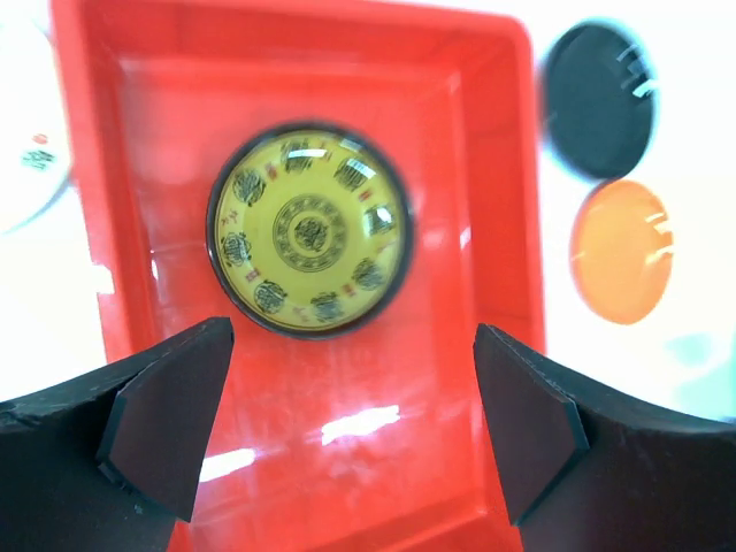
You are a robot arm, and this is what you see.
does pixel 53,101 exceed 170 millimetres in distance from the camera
Yes
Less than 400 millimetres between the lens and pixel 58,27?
Yes
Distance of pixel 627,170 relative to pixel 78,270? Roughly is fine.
Around 504 millimetres
